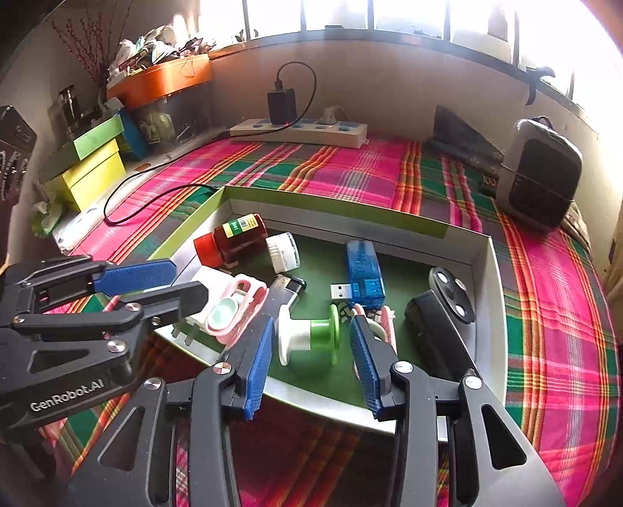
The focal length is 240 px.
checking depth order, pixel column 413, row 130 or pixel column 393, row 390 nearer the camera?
pixel column 393, row 390
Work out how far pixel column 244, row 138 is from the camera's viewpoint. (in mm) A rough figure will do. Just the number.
400
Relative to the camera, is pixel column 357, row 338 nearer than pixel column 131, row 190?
Yes
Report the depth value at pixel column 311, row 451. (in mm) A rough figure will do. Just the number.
99
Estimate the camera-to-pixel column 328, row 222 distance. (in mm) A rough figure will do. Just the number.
198
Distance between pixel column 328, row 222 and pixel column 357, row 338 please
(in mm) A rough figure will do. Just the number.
117
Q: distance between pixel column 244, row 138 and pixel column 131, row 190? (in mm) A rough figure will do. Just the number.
233
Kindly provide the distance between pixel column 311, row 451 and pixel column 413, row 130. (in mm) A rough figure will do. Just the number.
486
